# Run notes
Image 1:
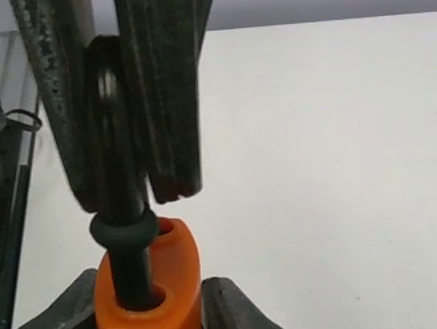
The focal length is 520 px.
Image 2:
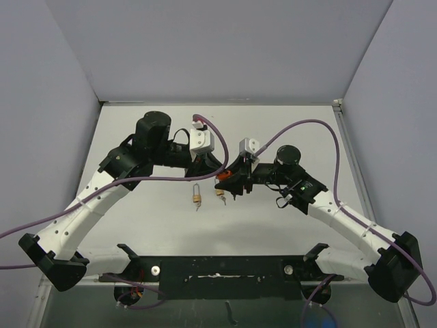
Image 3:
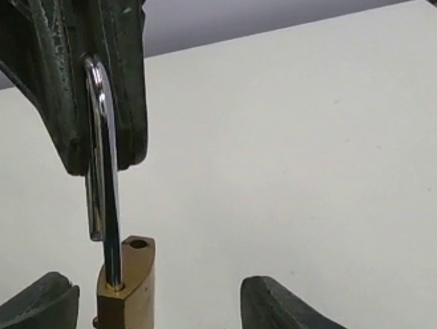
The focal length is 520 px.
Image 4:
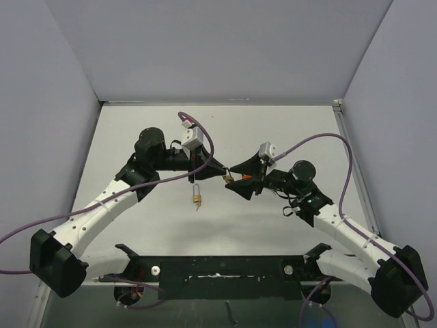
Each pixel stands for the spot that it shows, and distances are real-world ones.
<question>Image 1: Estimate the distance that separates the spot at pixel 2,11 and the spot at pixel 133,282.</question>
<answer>The straight-line distance between the spot at pixel 2,11 and the spot at pixel 133,282 is 709 mm.</answer>
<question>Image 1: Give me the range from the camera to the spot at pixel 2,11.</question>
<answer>The distance between the lens and the spot at pixel 2,11 is 699 mm.</answer>
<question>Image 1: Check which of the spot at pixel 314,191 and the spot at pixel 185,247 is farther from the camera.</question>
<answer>For the spot at pixel 314,191 versus the spot at pixel 185,247, the deeper object is the spot at pixel 314,191.</answer>
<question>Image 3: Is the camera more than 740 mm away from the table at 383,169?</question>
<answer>no</answer>
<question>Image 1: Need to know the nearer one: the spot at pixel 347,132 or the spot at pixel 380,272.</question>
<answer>Of the two, the spot at pixel 347,132 and the spot at pixel 380,272, the one nearest the camera is the spot at pixel 380,272.</answer>
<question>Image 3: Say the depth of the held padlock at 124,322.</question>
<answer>The camera depth at the held padlock at 124,322 is 125 mm.</answer>
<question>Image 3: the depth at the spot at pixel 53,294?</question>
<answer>From the lens, the spot at pixel 53,294 is about 118 mm away.</answer>
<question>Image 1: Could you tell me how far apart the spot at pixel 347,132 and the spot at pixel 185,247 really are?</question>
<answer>The real-world distance between the spot at pixel 347,132 and the spot at pixel 185,247 is approximately 510 mm.</answer>
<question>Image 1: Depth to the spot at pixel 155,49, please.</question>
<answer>The z-distance from the camera to the spot at pixel 155,49 is 73 mm.</answer>
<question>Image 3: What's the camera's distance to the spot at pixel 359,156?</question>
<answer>The camera is separated from the spot at pixel 359,156 by 579 mm.</answer>
